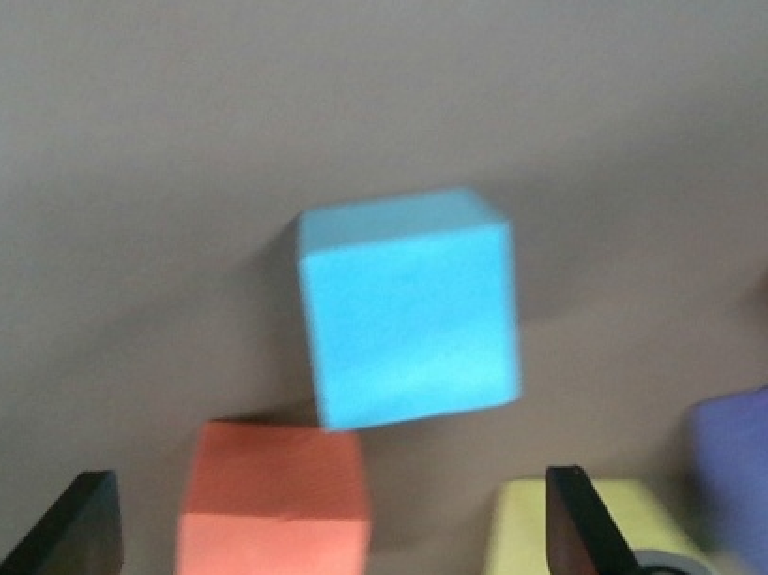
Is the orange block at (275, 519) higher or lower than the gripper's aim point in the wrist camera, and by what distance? Down: 0.044 meters
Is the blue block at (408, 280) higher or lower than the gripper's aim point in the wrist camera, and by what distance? Up: 0.034 meters
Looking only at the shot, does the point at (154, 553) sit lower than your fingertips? Yes
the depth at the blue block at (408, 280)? 0.212 meters
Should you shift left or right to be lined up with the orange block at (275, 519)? Left
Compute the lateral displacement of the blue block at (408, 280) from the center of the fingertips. Right: 0.019 meters
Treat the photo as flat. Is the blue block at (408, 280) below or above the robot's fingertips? Above
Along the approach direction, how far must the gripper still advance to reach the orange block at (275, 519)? 0.060 meters
